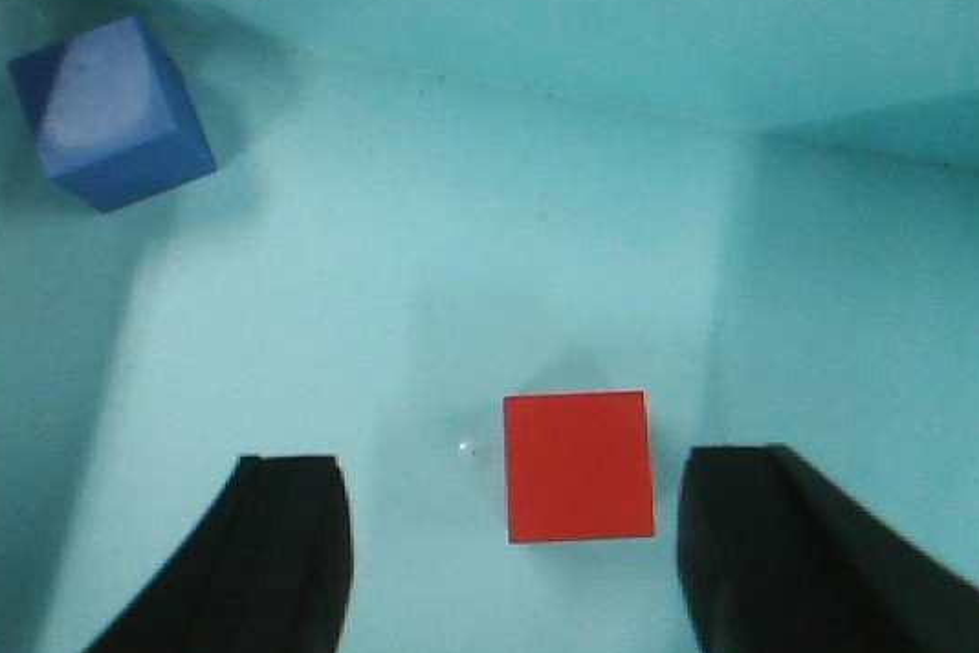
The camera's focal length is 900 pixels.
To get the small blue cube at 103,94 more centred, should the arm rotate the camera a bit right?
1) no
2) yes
1) no
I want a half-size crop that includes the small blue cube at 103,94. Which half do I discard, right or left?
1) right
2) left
1) right
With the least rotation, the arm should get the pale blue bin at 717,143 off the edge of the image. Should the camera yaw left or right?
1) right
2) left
2) left
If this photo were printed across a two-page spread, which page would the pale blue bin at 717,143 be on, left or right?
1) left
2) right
2) right
